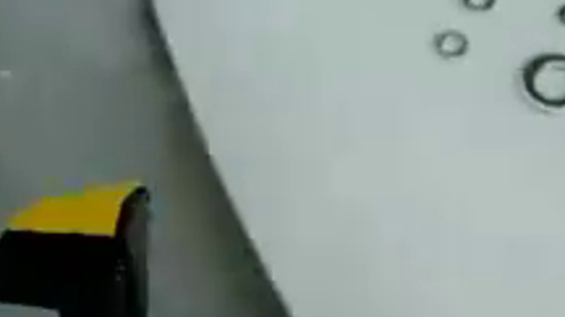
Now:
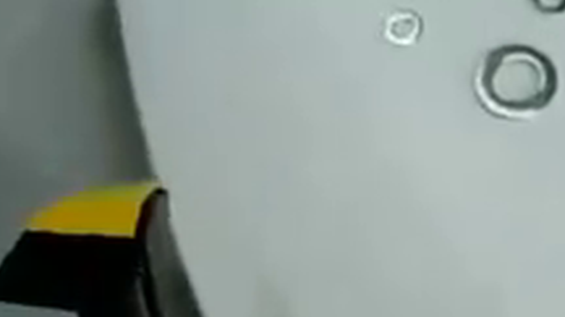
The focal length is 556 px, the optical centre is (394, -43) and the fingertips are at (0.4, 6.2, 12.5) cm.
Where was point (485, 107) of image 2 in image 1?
[530, 104]
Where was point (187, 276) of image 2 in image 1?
[275, 290]
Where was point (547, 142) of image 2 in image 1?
out of view
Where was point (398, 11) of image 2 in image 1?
[443, 31]
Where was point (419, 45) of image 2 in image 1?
[465, 58]
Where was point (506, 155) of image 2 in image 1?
[549, 147]
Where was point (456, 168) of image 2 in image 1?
[509, 159]
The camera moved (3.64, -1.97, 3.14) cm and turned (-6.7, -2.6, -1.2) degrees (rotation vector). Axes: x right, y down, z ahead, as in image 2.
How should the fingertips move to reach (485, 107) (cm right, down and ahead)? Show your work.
In image 1: (530, 104)
Lens distortion: small
With the camera's turn undone = (530, 104) rotated by (6.7, 2.6, 1.2) degrees = (551, 41)
Parallax in x = 551 - 485 = 66 px
Pixels from centre = 551 - 394 = 157 px
Depth = (focal length · move right - pixels from centre · move ahead) / parallax = (556 · 3.64 - 157 · 3.14) / 66 = (2023.84 - 492.98) / 66 = 1530.86 / 66 = 23.2 cm
Right of the camera ≈ 3.9 cm
Down from the camera ≈ 6.5 cm
From the fingertips = (right, down, depth) - fingertips = (3.9, 6.5, 23.2) - (0.4, 6.2, 12.5) = (3.5, 0.3, 10.7) cm
If I closed now, would that point be between the fingertips? no
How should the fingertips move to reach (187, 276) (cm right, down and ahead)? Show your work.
In image 1: (275, 290)
Lens distortion: too large to triangulate
Estimated depth ≈ 19.4 cm
Right of the camera ≈ -8.7 cm
Down from the camera ≈ 13.4 cm
From the fingertips = (right, down, depth) - fingertips = (-8.7, 13.4, 19.4) - (0.4, 6.2, 12.5) = (-9.1, 7.2, 6.9) cm
If I closed now, would that point be between the fingertips? no
